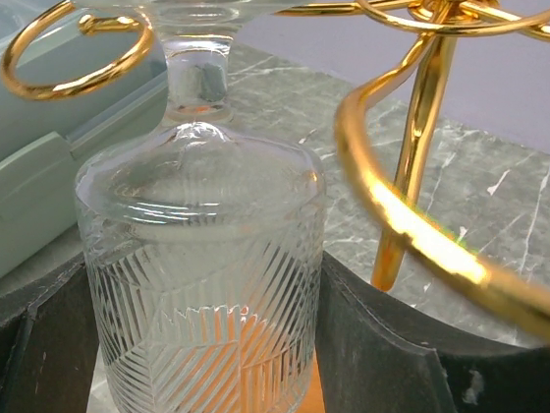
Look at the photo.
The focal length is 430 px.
the spot at pixel (151, 343) depth (from camera):
10 centimeters
spatial distance the spot at pixel (193, 106) to the spot at pixel (82, 309):
6 centimeters
the spot at pixel (440, 142) → the spot at pixel (242, 366) length:
51 centimeters
distance camera to the spot at pixel (49, 335):
9 centimeters
